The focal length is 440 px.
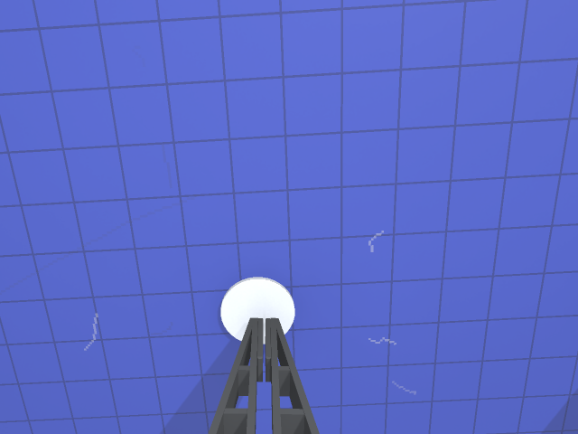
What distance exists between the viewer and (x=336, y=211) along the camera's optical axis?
13.3cm

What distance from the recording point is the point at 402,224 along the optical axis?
13.6 cm

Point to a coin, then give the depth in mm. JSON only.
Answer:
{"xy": [256, 305], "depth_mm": 139}

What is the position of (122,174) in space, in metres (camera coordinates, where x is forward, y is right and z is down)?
(0.125, -0.049, -0.012)

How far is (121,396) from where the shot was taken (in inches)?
5.88

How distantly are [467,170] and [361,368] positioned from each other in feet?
0.24

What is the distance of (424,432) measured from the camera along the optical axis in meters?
0.16

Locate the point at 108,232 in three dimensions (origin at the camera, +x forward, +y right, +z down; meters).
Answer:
(0.130, -0.055, 0.005)

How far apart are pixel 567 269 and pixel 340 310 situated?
72mm

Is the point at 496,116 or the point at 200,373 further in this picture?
the point at 200,373

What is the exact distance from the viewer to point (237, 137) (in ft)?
0.41

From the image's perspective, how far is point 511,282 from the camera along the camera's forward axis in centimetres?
14.4

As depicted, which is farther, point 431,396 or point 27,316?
point 431,396

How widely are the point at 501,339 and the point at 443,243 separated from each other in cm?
4.2

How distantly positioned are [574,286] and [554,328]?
1.6cm

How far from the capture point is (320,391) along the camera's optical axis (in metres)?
0.15

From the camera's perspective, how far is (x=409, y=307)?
0.14 meters
